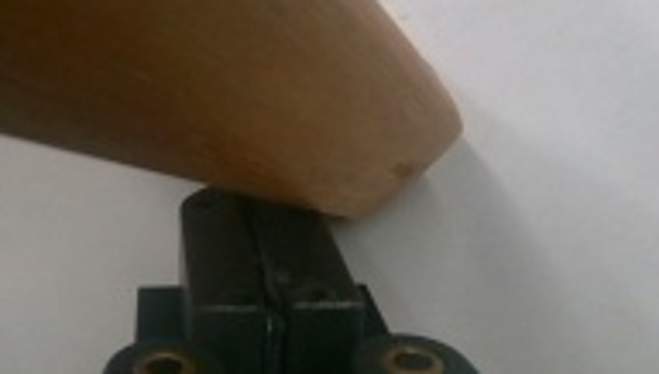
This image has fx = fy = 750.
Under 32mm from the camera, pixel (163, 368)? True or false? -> False
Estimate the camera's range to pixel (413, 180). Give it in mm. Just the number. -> 124
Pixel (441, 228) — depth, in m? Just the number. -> 0.123
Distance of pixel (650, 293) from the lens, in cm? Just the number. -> 12.1
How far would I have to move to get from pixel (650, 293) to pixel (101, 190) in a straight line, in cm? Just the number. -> 8.6
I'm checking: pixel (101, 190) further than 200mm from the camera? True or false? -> False
